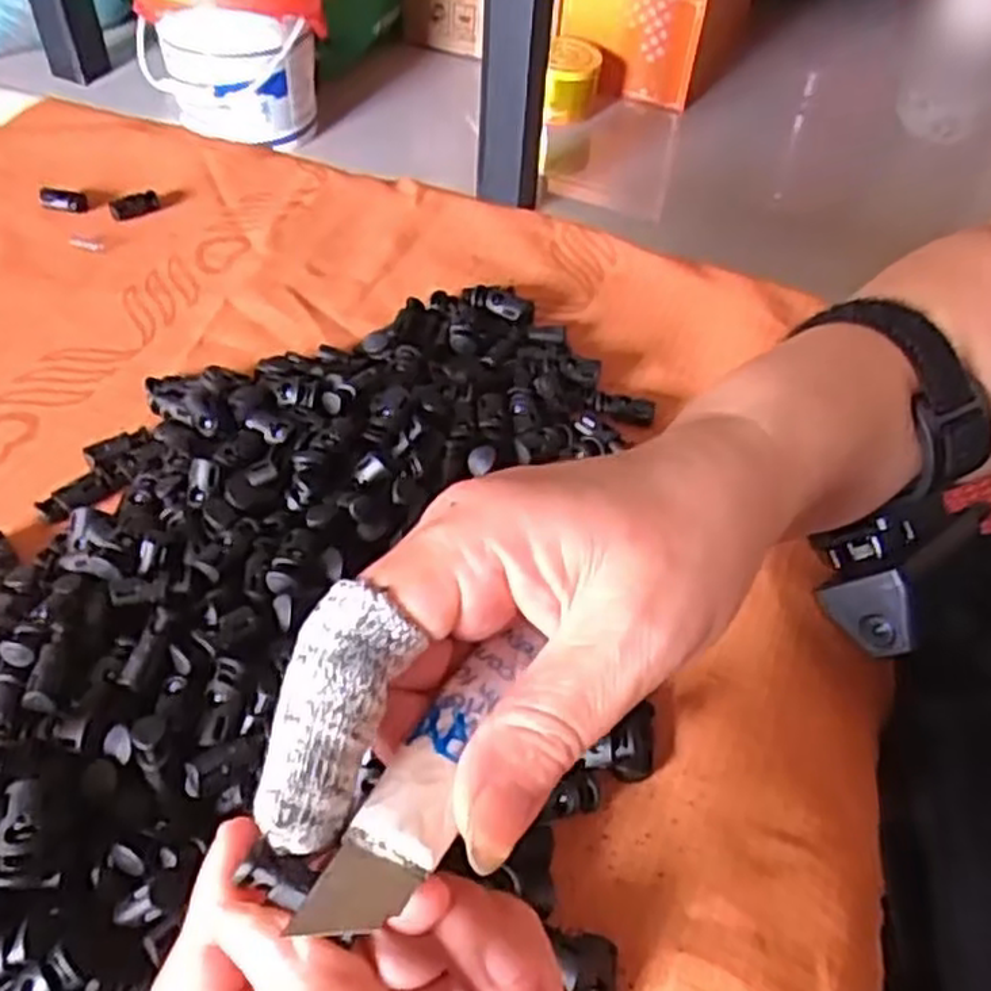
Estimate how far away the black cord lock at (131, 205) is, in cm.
50.7
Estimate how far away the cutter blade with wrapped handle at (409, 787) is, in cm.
19.4
